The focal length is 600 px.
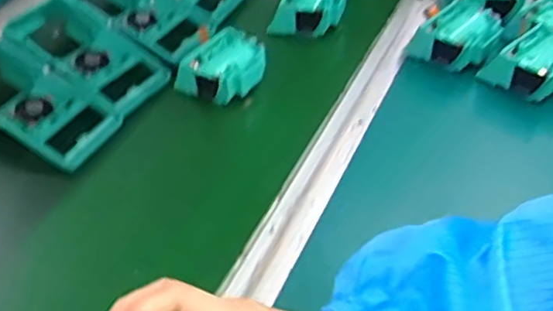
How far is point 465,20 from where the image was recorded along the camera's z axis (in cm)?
62.2

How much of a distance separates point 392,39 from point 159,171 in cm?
29.4

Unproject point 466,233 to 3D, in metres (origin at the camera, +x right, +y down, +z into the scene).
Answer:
(0.124, 0.051, 0.395)

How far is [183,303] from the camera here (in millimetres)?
286

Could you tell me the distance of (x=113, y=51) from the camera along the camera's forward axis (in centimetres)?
63.5

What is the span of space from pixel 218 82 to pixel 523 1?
35.5cm

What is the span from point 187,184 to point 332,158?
0.174m

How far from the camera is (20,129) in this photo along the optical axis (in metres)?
0.547

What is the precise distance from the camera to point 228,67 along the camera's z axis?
57.5 cm

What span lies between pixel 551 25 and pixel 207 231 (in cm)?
41.2

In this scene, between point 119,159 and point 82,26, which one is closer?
point 119,159

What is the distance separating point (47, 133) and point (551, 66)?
0.475 metres

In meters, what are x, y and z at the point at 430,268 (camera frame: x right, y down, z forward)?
(0.080, 0.059, 0.314)

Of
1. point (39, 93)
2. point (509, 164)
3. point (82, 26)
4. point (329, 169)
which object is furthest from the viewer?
point (509, 164)

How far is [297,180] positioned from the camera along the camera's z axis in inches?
20.45

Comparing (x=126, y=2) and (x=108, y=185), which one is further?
(x=126, y=2)

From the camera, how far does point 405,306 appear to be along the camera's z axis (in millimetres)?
324

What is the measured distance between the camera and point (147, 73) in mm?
622

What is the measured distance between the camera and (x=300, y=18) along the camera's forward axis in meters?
0.664

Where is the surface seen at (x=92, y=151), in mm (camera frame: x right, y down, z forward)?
(-170, -4, 552)

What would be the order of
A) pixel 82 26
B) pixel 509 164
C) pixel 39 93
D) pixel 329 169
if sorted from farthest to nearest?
pixel 509 164 → pixel 82 26 → pixel 39 93 → pixel 329 169

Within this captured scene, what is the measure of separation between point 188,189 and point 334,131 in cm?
17.3
